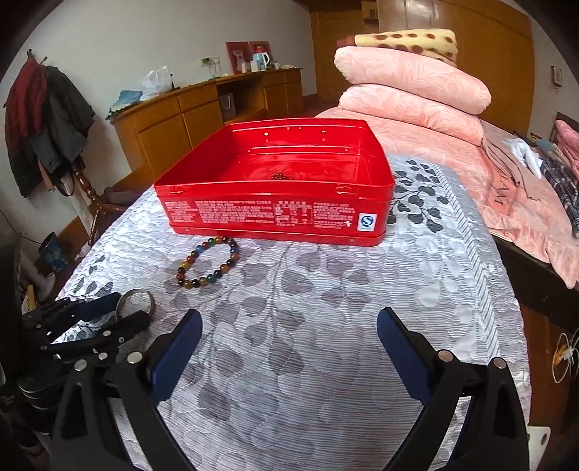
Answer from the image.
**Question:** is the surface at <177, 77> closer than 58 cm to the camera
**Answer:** No

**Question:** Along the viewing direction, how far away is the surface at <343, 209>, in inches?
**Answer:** 7.3 in

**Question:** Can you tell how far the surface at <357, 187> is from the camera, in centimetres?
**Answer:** 16.7 cm

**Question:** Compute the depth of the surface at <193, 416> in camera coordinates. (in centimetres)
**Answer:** 11.1 cm

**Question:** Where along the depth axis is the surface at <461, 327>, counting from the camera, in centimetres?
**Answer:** 13.5 cm

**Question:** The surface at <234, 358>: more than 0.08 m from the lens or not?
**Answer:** Yes

